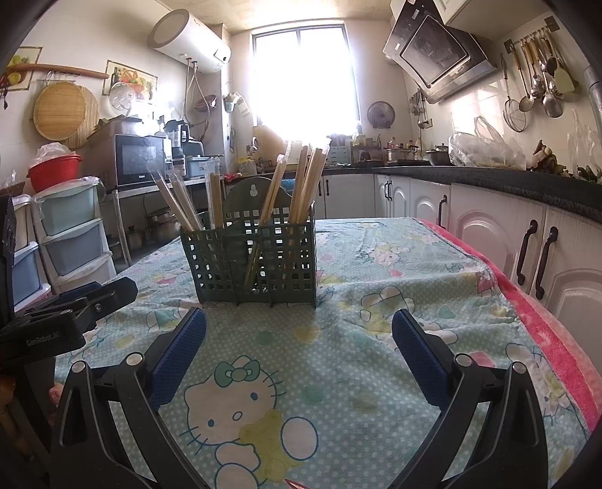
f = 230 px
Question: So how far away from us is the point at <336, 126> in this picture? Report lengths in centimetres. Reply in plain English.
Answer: The distance between the lens and the point at <336, 126> is 219.6 centimetres.

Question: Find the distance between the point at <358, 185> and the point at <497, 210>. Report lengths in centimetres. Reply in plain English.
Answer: The distance from the point at <358, 185> to the point at <497, 210> is 147.0 centimetres.

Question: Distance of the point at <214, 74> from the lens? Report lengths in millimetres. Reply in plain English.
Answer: The depth of the point at <214, 74> is 1776 millimetres.

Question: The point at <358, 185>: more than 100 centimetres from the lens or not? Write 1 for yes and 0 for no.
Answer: 1

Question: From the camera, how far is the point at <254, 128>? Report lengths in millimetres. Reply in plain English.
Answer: The point at <254, 128> lies at roughly 2228 millimetres from the camera.

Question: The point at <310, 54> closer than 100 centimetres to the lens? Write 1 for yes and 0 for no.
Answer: 0

